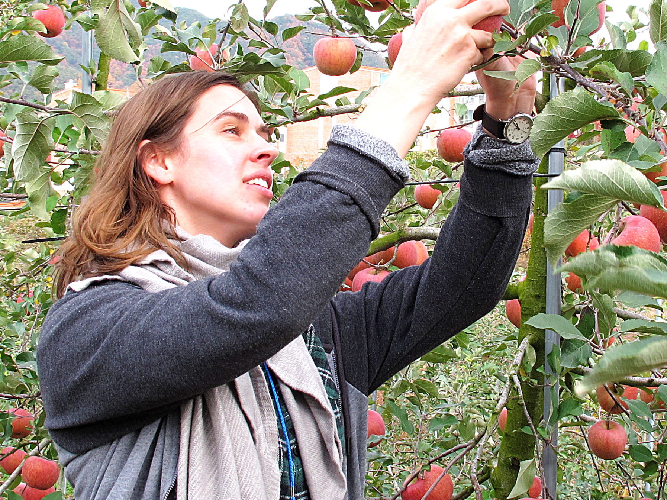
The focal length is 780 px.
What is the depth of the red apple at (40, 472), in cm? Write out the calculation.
Edge pixels: (21, 472), (59, 472)
Physical size ≈ 10.8 cm
Size in the image = 59 - 21 = 38 px
Depth = focal length × physical size / size in the image = 780 × 10.8 / 38 = 221.7 cm
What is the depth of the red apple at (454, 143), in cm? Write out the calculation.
Edge pixels: (454, 127), (454, 163)
Physical size ≈ 9.4 cm
Size in the image = 163 - 127 = 36 px
Depth = focal length × physical size / size in the image = 780 × 9.4 / 36 = 203.7 cm
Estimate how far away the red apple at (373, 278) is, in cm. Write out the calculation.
Edge pixels: (351, 286), (388, 271)
Physical size ≈ 9.9 cm
Size in the image = √((388 - 351)² + (286 - 271)²) = 40 px
Depth = focal length × physical size / size in the image = 780 × 9.9 / 40 = 193.1 cm
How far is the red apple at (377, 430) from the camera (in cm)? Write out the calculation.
Edge pixels: (375, 410), (374, 446)
Physical size ≈ 8.8 cm
Size in the image = √((375 - 374)² + (446 - 410)²) = 36 px
Depth = focal length × physical size / size in the image = 780 × 8.8 / 36 = 190.7 cm
